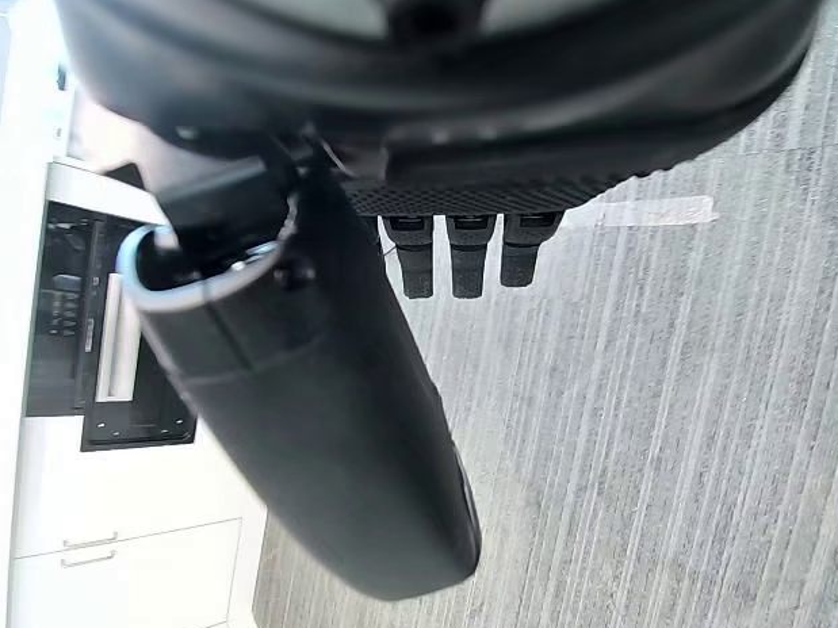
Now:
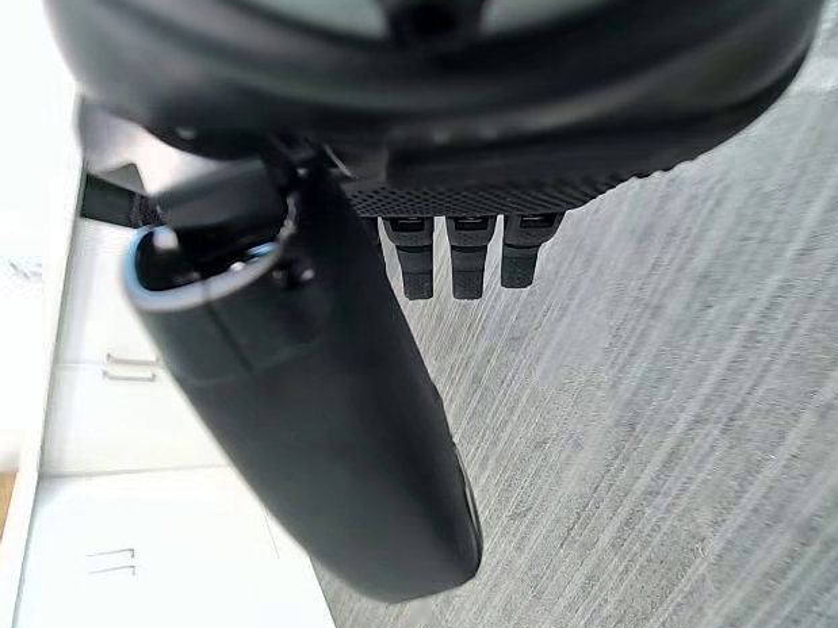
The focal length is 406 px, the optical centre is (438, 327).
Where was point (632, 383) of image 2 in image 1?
[532, 464]
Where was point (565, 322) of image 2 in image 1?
[474, 419]
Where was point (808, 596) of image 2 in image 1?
[695, 626]
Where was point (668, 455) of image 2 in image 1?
[570, 523]
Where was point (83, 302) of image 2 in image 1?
[43, 493]
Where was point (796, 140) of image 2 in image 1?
[586, 258]
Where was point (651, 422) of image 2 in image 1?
[552, 496]
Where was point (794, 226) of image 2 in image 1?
[601, 322]
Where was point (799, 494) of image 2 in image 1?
[663, 537]
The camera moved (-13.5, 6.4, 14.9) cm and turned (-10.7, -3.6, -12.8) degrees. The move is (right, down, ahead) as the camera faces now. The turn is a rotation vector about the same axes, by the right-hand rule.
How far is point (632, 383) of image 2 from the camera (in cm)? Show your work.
In image 1: (532, 464)
Lens distortion: small
Corrected for the turn = (532, 464) rotated by (10.7, 3.6, 12.8) degrees = (530, 405)
Disparity in x = 530 - 632 = -102 px
Pixels from centre = 530 - 438 = 92 px
Depth = (focal length · move right - pixels from centre · move ahead) / disparity = (406 · (-13.5) - 92 · 14.9) / (-102) = (-5481 - 1370.8) / (-102) = -6851.8 / (-102) = 67.2 cm
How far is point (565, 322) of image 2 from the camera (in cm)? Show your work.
In image 1: (474, 419)
Lens distortion: small
Corrected for the turn = (474, 419) rotated by (10.7, 3.6, 12.8) degrees = (486, 351)
Disparity in x = 486 - 565 = -79 px
Pixels from centre = 486 - 438 = 48 px
Depth = (focal length · move right - pixels from centre · move ahead) / disparity = (406 · (-13.5) - 48 · 14.9) / (-79) = (-5481 - 715.2) / (-79) = -6196.2 / (-79) = 78.4 cm
